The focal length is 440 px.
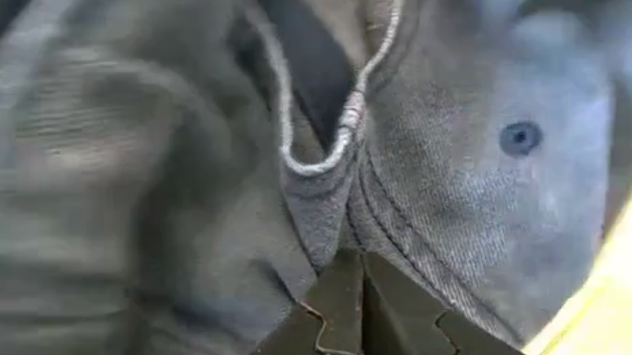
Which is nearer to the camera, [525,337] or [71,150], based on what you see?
[71,150]

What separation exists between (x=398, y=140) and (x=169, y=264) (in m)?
0.059

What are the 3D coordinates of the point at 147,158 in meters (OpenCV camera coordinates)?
(-0.033, -0.004, 0.088)

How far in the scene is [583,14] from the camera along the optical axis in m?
0.113

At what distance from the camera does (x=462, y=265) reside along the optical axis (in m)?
0.110

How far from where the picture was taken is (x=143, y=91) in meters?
0.086

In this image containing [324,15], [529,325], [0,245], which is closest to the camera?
[0,245]

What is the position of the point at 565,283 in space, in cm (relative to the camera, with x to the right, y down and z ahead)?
(7.0, 3.0, 12.0)

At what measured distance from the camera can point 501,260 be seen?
113 millimetres

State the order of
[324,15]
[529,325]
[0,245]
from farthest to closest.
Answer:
[529,325], [324,15], [0,245]

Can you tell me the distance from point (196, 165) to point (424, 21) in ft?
0.203

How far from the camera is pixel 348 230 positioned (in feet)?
0.344

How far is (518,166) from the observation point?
11.1 centimetres

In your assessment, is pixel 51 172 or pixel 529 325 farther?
pixel 529 325

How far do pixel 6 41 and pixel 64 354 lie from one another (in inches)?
2.30

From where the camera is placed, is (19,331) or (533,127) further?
(533,127)

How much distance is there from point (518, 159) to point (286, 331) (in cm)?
7.7

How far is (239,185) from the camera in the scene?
101 mm

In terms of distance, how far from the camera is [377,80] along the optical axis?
10.3 cm

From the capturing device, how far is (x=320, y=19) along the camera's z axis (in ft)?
0.318

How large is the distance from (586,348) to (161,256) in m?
0.137

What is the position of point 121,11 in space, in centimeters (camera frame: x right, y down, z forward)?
(-3.5, -3.0, 8.2)

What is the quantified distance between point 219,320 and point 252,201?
2.8 centimetres
